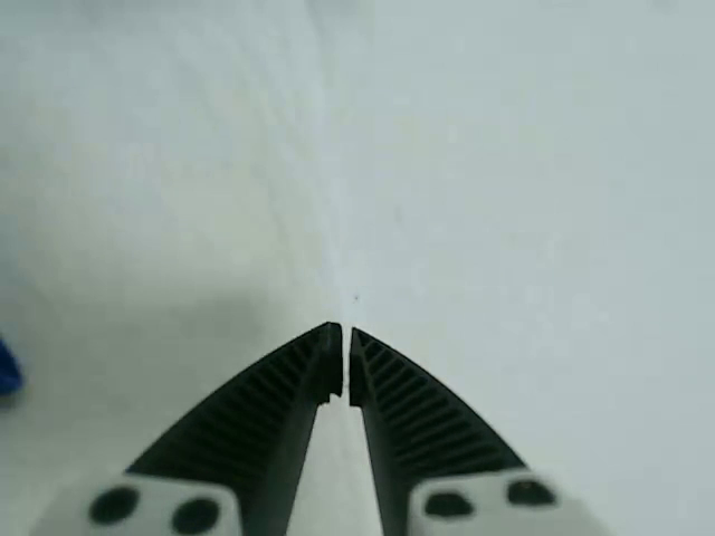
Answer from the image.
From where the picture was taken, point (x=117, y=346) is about 15.4 cm away.
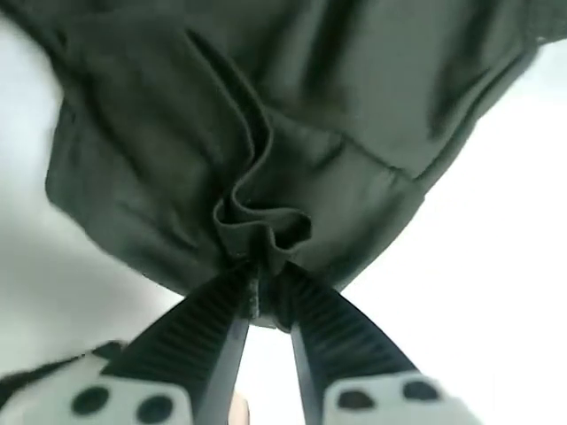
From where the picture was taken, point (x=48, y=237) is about 16.2 cm away.
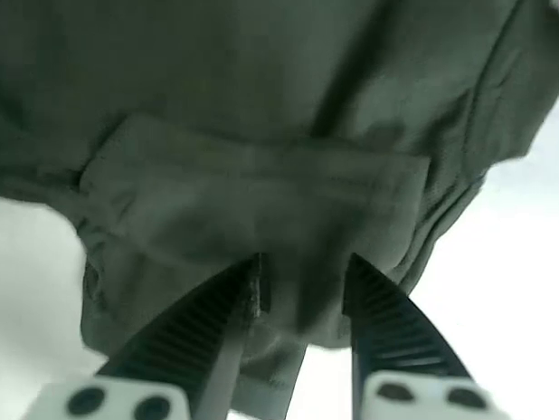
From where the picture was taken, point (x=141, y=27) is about 14.5 cm away.
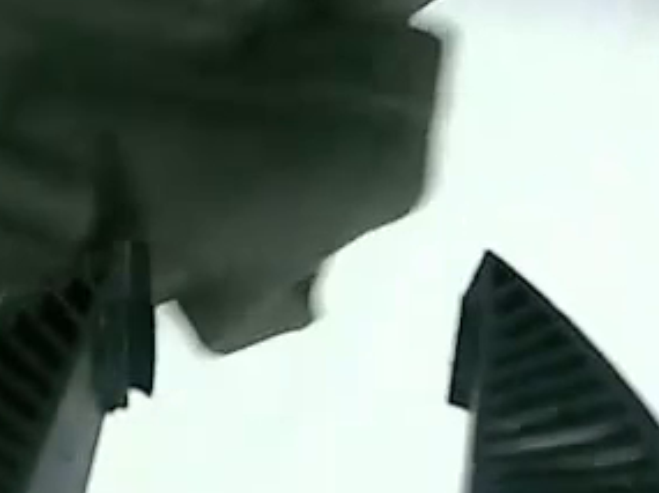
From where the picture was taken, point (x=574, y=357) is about 11.0 cm away.
